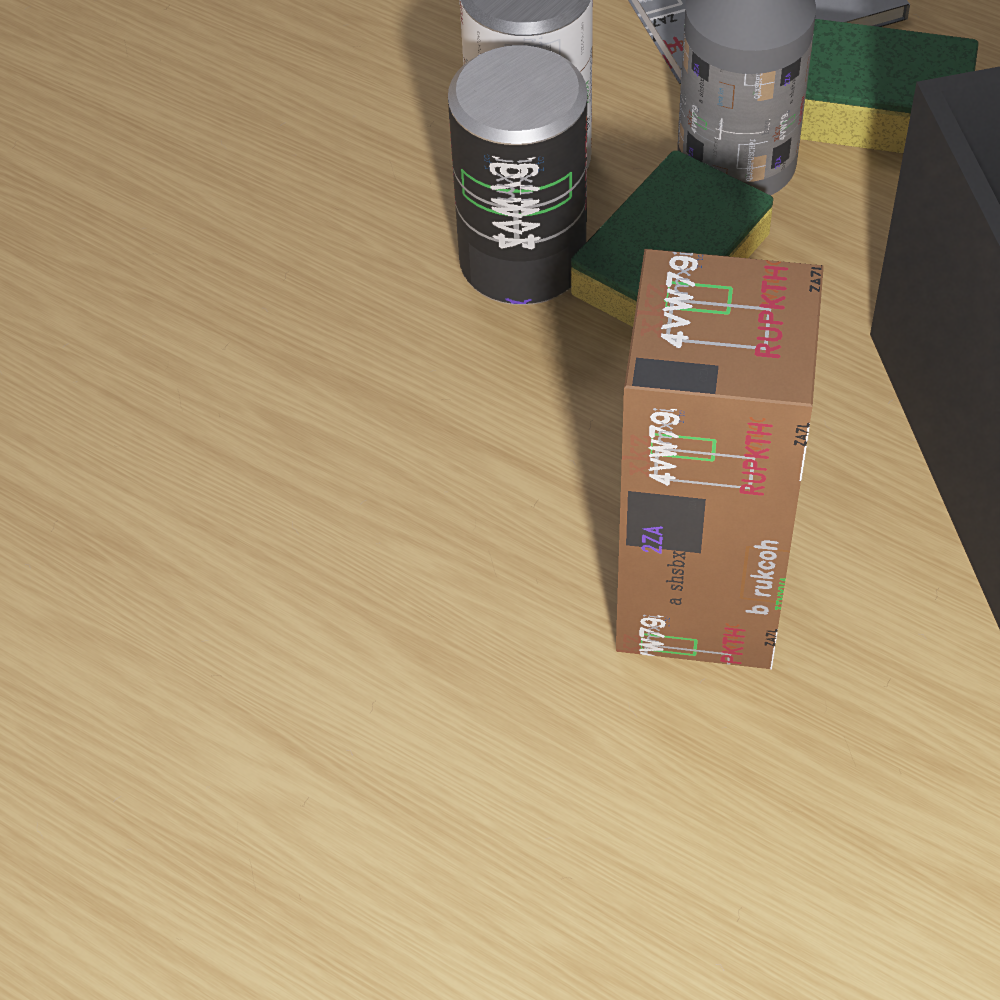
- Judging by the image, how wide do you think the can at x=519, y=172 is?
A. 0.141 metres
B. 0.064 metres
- B
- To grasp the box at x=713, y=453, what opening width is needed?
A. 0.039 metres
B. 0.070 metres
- B
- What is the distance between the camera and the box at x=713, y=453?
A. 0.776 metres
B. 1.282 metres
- A
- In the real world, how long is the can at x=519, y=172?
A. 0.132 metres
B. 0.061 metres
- A
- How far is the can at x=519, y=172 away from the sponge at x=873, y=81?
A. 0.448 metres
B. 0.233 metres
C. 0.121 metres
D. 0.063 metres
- B
